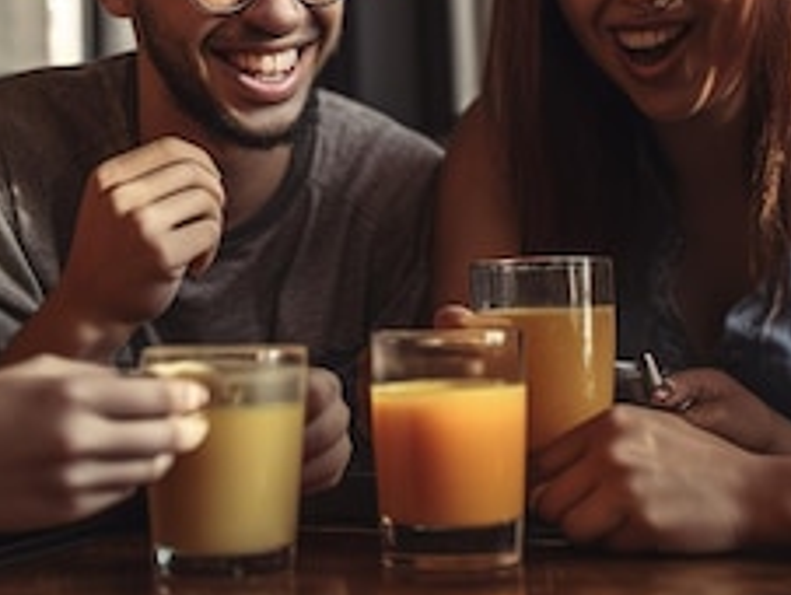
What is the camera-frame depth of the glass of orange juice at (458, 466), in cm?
124.7
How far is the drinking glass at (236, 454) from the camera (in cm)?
119.7
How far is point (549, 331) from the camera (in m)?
1.48
